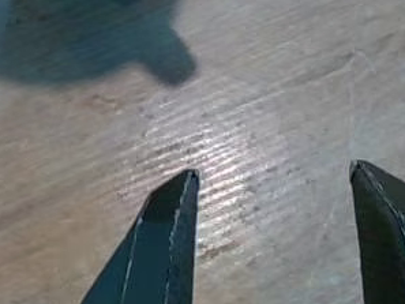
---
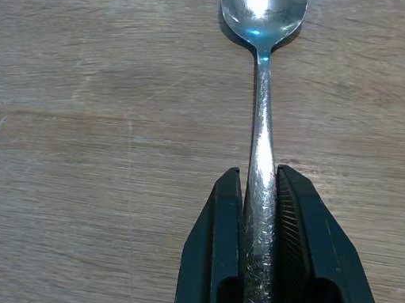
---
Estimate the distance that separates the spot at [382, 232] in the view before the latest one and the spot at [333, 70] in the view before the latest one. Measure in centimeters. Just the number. 12.4
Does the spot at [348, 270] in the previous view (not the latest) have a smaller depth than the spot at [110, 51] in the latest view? no
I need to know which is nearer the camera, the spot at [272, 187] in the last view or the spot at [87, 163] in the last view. spot at [272, 187] in the last view
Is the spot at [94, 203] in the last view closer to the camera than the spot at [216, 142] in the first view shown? yes
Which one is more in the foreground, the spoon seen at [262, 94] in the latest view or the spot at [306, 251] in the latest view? spot at [306, 251] in the latest view
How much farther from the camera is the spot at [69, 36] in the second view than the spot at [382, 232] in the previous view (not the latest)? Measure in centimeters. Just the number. 5.6
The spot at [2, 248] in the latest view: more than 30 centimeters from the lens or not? no
